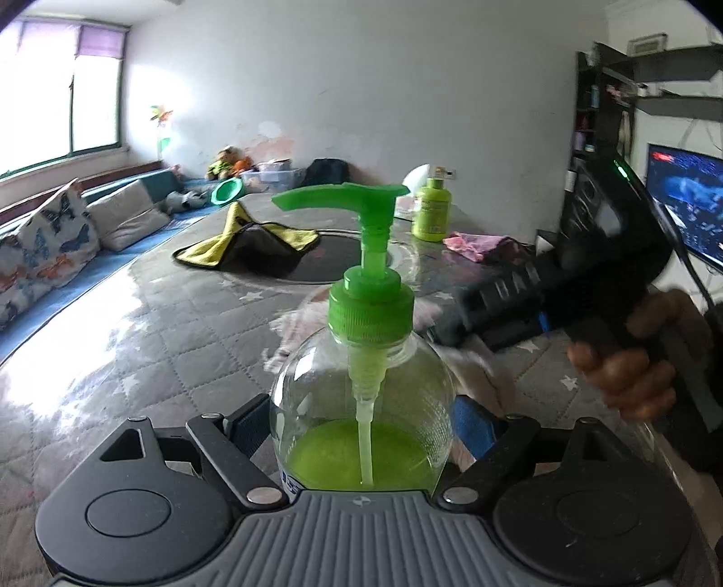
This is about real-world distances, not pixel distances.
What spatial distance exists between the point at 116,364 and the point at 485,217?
9.085ft

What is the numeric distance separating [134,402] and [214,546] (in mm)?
239

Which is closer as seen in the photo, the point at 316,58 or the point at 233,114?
the point at 316,58

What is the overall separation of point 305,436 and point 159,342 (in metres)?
0.26

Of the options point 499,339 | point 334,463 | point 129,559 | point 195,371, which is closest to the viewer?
point 129,559

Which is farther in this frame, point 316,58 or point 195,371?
point 316,58

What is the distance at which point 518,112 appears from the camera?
2.08 meters

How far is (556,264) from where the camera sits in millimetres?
143

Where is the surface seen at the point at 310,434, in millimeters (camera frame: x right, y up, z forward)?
(-19, -40, 112)

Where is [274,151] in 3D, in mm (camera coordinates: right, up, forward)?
(-725, 1367, 2441)

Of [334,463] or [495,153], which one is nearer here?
[334,463]

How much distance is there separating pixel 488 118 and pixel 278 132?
1.67 metres

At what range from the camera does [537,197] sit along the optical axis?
94.89 inches

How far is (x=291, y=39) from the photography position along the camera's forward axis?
6.333 ft

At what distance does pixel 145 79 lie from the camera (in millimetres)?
2023

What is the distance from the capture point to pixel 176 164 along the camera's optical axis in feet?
8.15

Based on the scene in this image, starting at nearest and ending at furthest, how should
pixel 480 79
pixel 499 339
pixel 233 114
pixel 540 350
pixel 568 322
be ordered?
pixel 568 322 < pixel 499 339 < pixel 540 350 < pixel 480 79 < pixel 233 114

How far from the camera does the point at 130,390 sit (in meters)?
0.23

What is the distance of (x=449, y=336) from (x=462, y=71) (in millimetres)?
2719

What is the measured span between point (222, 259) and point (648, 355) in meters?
0.49

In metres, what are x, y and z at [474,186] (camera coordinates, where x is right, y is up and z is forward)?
(0.885, 1.058, 2.448)

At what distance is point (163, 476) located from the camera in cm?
6.1

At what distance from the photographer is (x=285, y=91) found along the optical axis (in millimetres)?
2172
